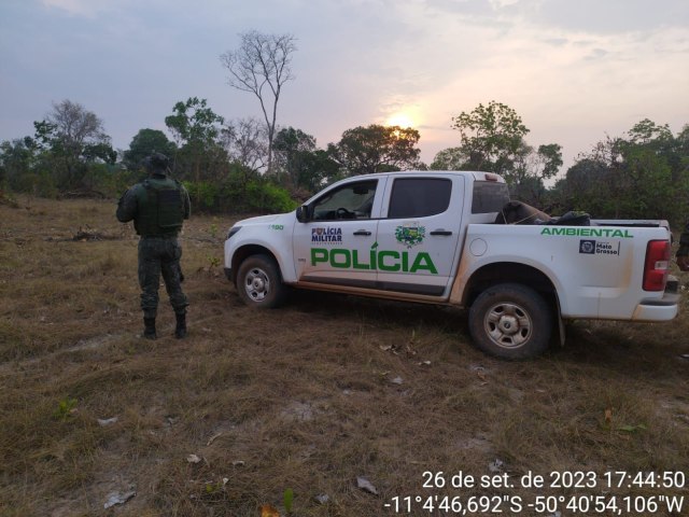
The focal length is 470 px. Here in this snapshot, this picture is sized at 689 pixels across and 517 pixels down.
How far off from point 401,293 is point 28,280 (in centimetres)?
569

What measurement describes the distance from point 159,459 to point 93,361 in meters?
1.86

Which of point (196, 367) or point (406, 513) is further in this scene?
point (196, 367)

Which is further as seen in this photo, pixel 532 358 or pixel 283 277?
pixel 283 277

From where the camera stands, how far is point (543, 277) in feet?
14.7

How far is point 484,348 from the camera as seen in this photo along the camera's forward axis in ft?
15.1

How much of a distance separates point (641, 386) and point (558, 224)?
1.56m

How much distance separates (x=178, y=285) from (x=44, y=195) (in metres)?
24.2

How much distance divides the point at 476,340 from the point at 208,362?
8.38 ft

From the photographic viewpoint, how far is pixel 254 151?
3033 cm

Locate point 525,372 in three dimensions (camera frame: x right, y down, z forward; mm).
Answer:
(1623, 1016, 4227)

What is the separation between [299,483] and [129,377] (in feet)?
6.65

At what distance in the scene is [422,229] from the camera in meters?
4.94

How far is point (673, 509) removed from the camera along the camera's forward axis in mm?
2475

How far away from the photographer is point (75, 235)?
11.7 metres

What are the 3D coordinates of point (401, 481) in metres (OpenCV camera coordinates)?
(0.32, 1.26, 2.67)

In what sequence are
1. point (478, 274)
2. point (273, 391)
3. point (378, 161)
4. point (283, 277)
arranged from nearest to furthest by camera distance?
point (273, 391)
point (478, 274)
point (283, 277)
point (378, 161)

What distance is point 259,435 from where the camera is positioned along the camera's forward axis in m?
3.12

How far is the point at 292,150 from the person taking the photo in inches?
1630

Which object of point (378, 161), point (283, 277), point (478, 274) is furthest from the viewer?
point (378, 161)

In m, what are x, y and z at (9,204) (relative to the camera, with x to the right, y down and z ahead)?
(-12.63, -2.05, 17.80)

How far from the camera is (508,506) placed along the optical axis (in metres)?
2.51

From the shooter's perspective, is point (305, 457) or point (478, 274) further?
point (478, 274)
